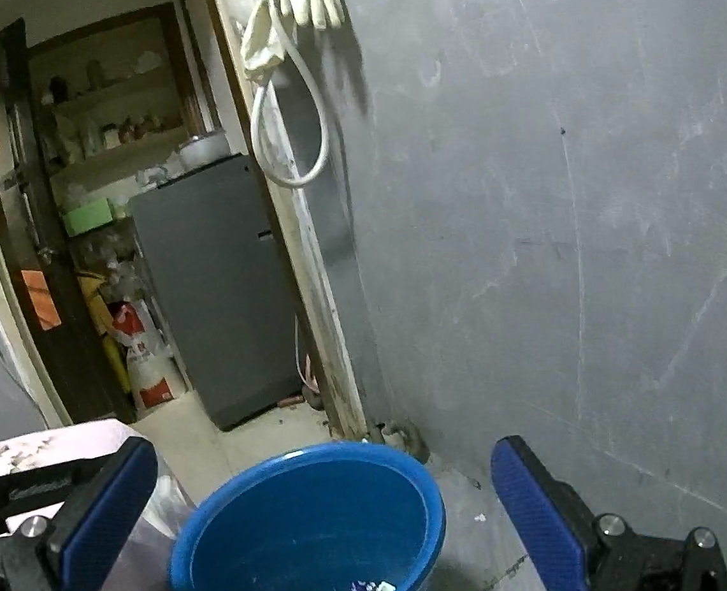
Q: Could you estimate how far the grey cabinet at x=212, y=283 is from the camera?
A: 116.0 cm
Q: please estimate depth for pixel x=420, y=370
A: 88.0 cm
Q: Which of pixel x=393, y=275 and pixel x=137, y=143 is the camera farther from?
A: Pixel x=137, y=143
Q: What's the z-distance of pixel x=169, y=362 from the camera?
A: 160.7 cm
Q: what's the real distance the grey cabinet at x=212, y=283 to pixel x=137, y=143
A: 120.7 cm
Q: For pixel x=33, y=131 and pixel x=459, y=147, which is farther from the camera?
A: Pixel x=33, y=131
